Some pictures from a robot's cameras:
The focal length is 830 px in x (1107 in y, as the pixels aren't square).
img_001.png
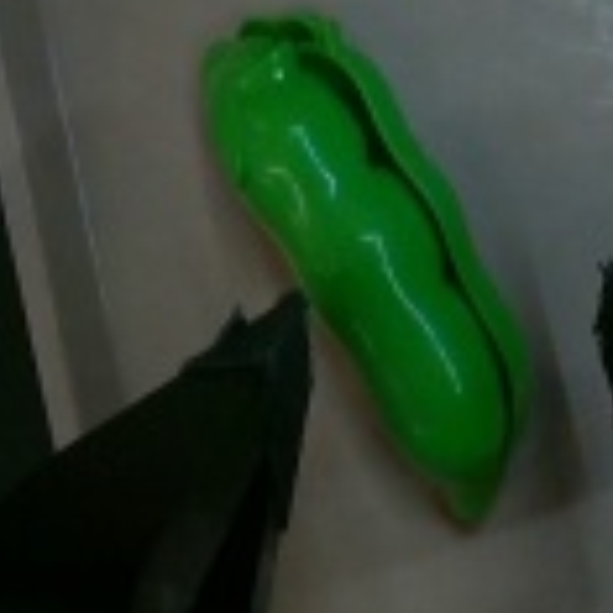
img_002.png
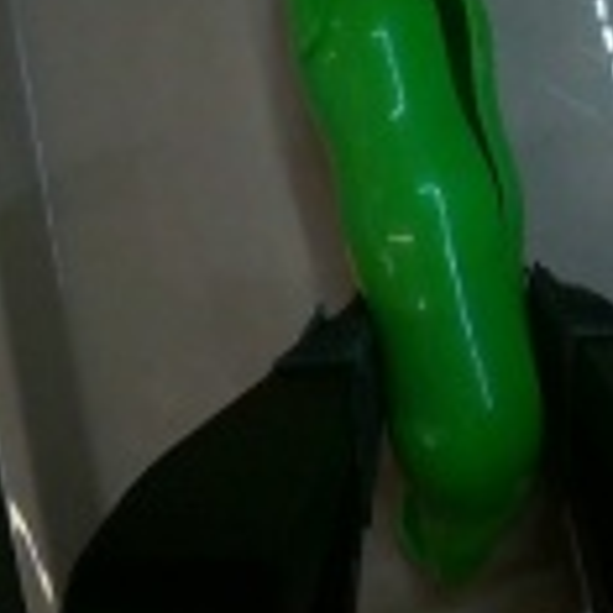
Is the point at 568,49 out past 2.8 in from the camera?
yes
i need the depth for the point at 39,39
6.4 in
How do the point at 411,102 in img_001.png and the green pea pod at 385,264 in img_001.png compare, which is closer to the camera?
the green pea pod at 385,264 in img_001.png
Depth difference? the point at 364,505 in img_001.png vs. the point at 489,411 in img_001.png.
1.0 in
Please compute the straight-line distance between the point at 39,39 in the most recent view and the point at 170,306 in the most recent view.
1.8 in
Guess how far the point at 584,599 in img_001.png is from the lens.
6.7 in
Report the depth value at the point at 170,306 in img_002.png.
6.2 in
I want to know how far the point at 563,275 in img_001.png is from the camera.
6.7 in
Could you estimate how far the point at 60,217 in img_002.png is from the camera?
6.3 in
